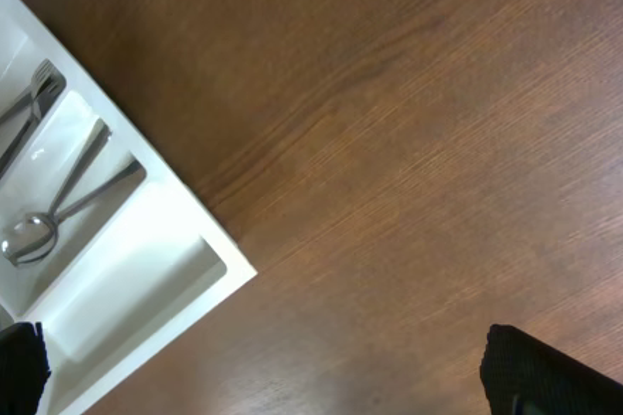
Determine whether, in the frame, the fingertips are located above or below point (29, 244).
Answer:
below
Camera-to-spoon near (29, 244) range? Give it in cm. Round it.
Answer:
47
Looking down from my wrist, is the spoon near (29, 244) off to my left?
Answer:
yes
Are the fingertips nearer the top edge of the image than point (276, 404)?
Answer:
yes
